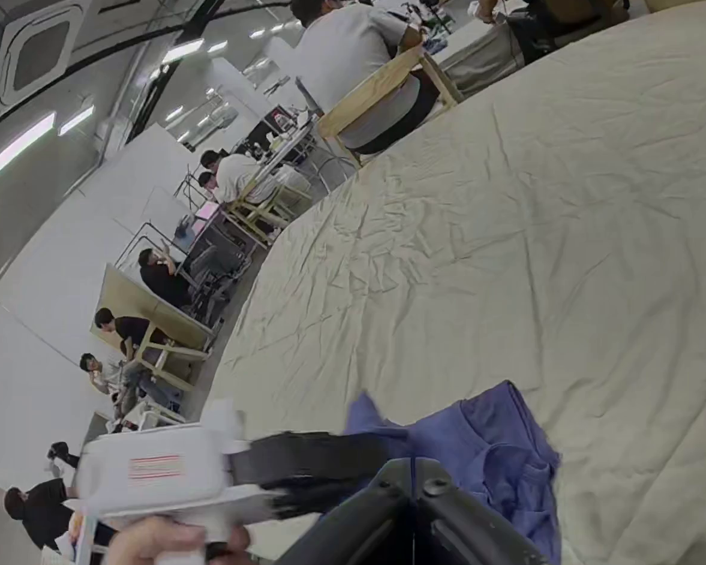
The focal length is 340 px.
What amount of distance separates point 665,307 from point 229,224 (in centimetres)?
426.0

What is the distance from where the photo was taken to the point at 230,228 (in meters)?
4.045

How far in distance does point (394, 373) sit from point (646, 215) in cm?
38.4

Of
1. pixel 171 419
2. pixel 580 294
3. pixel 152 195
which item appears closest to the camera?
pixel 580 294

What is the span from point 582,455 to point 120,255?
5.181 metres

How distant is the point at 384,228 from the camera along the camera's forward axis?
29.43 inches

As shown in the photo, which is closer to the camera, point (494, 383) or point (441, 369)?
point (494, 383)

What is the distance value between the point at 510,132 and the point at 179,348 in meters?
3.450

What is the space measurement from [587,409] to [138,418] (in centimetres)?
315.9

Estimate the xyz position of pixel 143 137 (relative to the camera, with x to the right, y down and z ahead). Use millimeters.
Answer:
(-4031, -2742, 5414)

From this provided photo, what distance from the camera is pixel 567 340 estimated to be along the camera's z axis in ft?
0.950

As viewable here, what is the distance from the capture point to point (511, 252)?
1.384 ft

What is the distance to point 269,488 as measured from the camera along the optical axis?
18.1cm

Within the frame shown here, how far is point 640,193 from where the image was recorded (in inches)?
12.17

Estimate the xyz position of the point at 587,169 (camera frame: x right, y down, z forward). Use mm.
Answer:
(331, -176, 400)

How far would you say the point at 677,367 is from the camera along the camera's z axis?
7.38 inches

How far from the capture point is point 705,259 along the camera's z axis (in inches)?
8.20

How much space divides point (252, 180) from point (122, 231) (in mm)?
2726

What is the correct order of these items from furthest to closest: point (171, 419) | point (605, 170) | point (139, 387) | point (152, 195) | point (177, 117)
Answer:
point (177, 117), point (152, 195), point (139, 387), point (171, 419), point (605, 170)

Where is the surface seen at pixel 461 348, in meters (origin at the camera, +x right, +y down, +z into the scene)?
(0.130, 0.079, 0.390)

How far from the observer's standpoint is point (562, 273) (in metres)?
0.341

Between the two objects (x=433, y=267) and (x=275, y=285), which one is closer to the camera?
(x=433, y=267)

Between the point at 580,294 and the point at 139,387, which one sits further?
the point at 139,387
